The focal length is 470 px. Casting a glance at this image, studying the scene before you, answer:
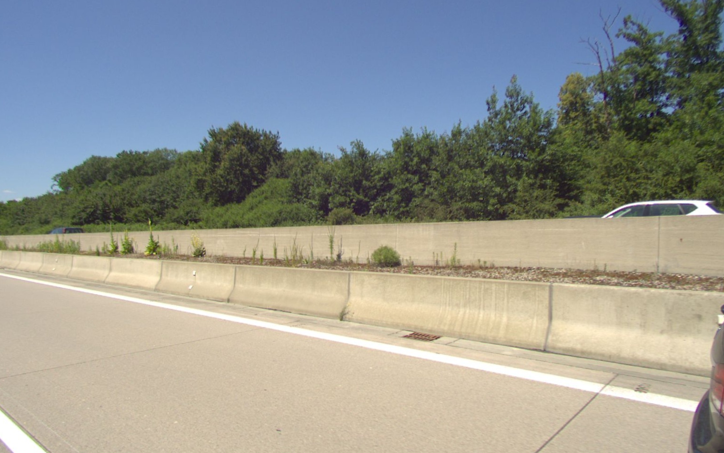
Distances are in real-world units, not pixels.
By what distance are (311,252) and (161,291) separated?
4.19 meters

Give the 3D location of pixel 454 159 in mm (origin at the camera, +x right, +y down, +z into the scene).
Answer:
(7304, -5153, 37656)

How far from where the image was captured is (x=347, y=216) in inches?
1562

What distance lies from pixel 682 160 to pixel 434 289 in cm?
2520

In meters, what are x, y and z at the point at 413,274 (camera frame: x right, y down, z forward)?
(0.99, 0.90, 9.09)

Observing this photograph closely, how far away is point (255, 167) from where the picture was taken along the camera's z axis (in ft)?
230

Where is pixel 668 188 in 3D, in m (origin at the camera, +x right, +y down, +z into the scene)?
(16.57, -2.01, 25.95)

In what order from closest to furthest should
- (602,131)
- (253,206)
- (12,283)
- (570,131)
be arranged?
(12,283), (570,131), (253,206), (602,131)

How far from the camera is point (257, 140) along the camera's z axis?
68.1 meters

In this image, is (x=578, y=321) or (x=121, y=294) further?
(x=121, y=294)

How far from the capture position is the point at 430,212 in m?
37.8

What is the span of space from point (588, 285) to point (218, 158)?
62.7 meters

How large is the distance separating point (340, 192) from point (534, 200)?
19152 millimetres

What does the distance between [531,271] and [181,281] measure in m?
8.55

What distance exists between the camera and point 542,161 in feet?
105

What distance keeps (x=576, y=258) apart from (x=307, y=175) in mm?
45411

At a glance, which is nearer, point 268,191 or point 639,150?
point 639,150

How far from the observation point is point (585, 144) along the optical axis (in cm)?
3816

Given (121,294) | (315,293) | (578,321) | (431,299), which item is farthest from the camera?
(121,294)

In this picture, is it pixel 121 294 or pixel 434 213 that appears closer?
pixel 121 294

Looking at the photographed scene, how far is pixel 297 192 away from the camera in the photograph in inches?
2045

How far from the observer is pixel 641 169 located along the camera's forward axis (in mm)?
27542

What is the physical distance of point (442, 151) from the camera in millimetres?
38495
